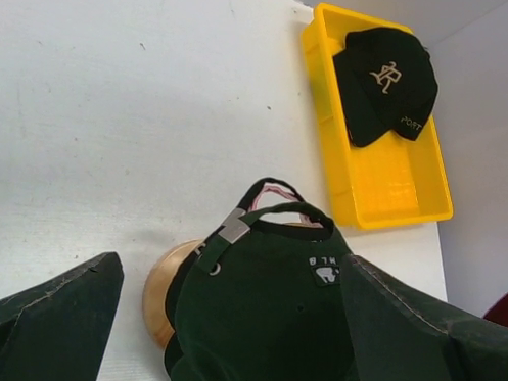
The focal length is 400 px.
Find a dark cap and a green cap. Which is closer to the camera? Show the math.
Dark cap: at (384, 70), depth ~ 66.7 cm
Green cap: at (259, 349), depth ~ 28.3 cm
Compare the depths: 28.3 < 66.7
Closer to the camera: green cap
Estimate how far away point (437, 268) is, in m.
0.763
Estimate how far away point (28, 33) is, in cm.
46.4
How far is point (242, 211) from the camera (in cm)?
34.2
